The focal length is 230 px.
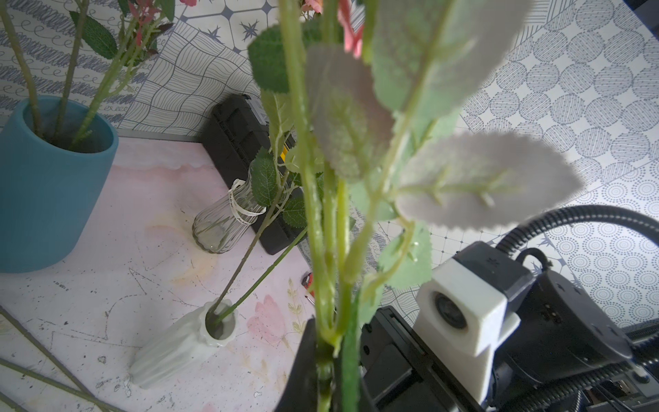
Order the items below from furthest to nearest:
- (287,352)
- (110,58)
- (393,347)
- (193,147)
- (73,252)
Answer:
(193,147), (287,352), (73,252), (110,58), (393,347)

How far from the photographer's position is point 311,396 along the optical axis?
6.1cm

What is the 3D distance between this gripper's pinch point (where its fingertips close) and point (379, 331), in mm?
92

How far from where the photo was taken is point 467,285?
0.366ft

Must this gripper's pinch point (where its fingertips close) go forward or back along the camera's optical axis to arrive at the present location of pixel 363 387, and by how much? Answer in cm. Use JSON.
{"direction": "back", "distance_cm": 3.3}

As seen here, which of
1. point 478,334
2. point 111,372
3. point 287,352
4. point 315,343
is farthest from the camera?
point 287,352

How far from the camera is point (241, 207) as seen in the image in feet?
1.486

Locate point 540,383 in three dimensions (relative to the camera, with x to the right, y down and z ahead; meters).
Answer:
(0.147, 0.117, 0.157)

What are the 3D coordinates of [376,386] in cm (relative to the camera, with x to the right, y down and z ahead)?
(3.1, 10.5, 13.8)

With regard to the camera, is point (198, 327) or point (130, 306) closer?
point (198, 327)

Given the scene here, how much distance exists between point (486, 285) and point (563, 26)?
696 millimetres

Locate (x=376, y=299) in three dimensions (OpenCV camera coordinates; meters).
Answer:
(0.020, 0.036, 0.088)

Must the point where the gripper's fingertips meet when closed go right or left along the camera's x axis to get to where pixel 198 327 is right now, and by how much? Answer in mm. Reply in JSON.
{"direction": "left", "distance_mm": 141}

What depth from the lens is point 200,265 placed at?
482 mm

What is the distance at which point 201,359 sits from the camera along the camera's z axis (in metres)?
0.274

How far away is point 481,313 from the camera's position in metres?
0.101

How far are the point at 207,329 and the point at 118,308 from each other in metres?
0.186

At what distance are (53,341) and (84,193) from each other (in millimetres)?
191

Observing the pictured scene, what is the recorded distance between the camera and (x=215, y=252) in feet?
1.693

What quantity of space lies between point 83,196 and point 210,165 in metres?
0.426

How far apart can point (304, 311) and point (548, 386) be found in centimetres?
56.3

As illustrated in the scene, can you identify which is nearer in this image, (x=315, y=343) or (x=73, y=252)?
(x=315, y=343)

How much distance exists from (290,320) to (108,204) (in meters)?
0.447

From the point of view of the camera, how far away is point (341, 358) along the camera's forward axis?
0.236ft

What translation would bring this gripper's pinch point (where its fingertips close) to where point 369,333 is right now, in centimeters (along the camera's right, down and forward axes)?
(3.4, 4.3, 7.9)

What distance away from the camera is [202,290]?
0.460 m

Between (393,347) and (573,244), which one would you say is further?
(573,244)
